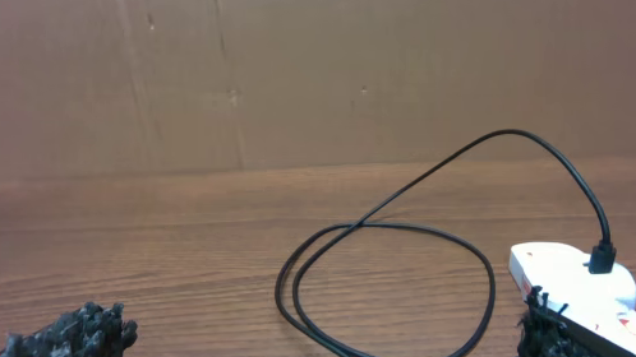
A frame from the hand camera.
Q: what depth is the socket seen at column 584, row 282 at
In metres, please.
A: Close to 0.285m.
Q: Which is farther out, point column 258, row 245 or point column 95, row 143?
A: My answer is point column 95, row 143.
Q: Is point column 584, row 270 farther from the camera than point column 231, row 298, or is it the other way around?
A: The more distant is point column 231, row 298.
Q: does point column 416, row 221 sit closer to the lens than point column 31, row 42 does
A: yes
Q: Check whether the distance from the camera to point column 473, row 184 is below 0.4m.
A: no
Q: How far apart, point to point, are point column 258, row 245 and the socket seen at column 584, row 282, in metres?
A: roughly 0.308m
